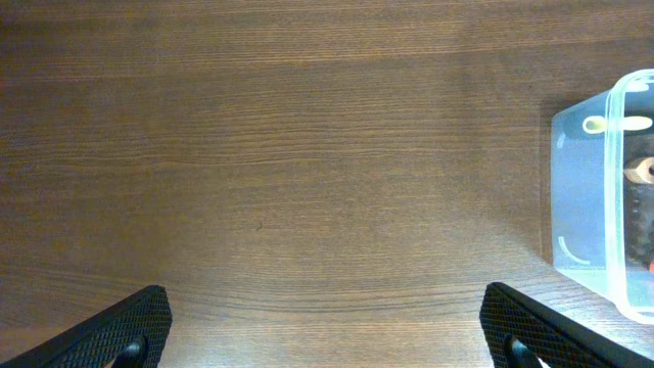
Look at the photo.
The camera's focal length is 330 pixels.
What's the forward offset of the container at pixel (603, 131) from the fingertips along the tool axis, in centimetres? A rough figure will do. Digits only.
17
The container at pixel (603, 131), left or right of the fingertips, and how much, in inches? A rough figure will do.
8 right
